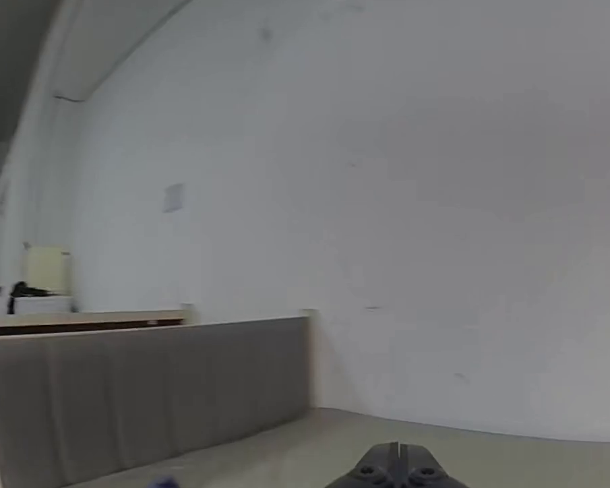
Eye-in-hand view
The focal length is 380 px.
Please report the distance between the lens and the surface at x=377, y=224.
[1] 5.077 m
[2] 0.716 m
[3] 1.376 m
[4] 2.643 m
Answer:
[3]
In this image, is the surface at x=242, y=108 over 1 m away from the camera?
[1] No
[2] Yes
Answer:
[2]
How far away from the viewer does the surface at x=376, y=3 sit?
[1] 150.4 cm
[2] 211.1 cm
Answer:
[1]
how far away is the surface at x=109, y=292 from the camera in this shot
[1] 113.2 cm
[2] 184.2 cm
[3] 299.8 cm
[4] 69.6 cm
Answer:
[3]
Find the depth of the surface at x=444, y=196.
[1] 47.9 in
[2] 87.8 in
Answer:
[1]
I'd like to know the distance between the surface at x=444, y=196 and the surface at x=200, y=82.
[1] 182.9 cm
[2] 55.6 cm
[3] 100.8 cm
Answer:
[1]
